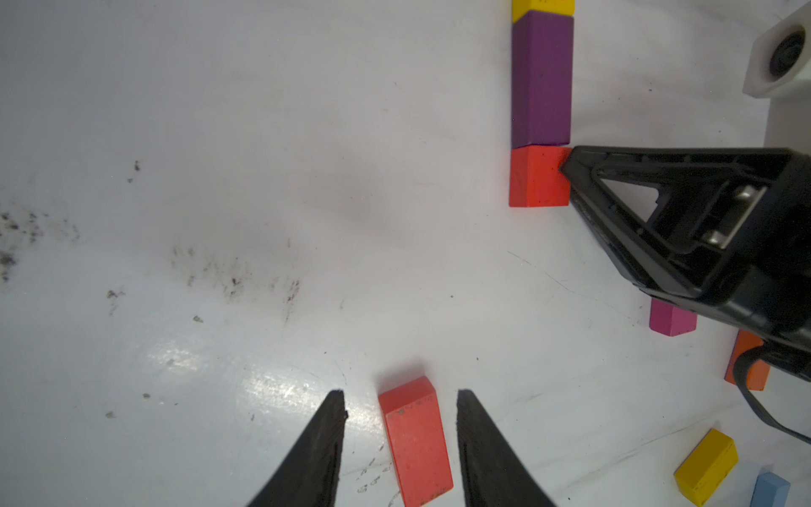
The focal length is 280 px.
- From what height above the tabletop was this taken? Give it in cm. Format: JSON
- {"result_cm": 13.9}
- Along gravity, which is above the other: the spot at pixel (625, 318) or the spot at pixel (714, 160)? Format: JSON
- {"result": "spot at pixel (714, 160)"}
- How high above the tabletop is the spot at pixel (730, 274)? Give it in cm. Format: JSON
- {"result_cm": 7.5}
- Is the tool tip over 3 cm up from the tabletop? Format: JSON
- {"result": true}
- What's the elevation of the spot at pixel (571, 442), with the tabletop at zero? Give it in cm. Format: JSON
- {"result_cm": 0.0}
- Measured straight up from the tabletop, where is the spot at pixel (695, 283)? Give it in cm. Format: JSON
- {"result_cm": 6.8}
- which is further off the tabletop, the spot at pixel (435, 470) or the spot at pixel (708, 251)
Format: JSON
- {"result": "spot at pixel (708, 251)"}
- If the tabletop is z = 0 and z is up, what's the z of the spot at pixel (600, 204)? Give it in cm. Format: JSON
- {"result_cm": 3.4}
